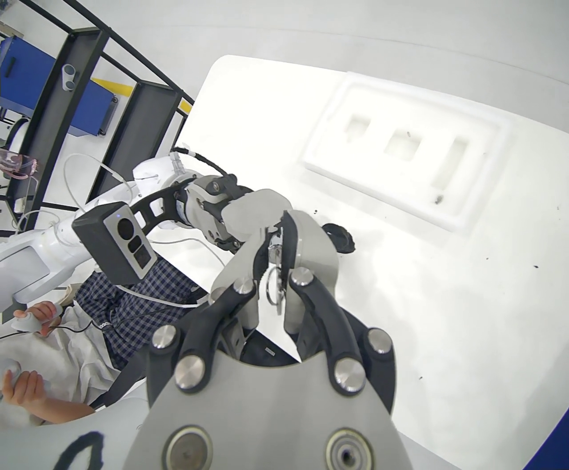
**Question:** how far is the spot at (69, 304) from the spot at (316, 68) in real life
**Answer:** 123.7 centimeters

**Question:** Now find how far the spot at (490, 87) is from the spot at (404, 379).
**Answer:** 123.6 centimeters

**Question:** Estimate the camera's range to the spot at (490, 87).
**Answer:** 83.8 centimeters

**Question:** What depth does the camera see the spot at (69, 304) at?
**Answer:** 82.8 centimeters

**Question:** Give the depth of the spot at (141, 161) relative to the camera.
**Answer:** 98.5 centimeters

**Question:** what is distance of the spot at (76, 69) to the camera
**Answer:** 68.7 centimeters

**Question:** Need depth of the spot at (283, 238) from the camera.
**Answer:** 11.3 centimeters

